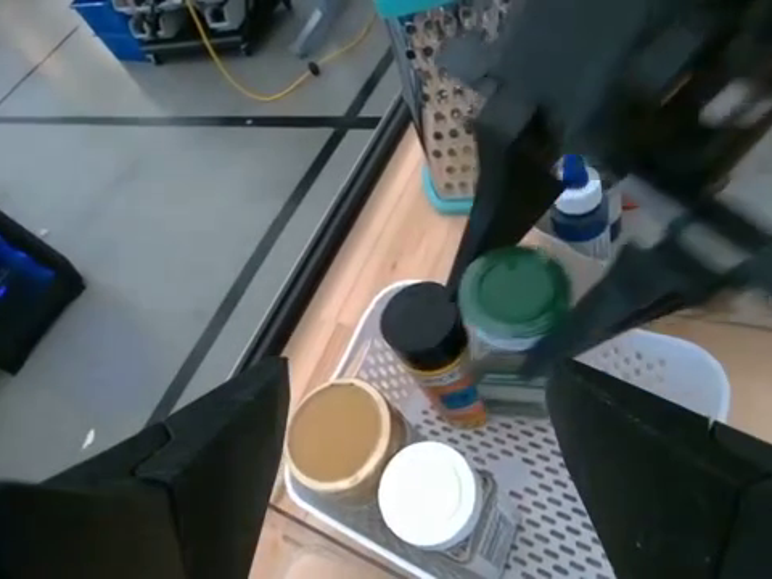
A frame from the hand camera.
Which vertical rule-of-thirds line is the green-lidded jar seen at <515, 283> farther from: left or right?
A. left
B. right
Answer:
A
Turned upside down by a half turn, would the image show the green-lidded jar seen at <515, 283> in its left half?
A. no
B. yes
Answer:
B
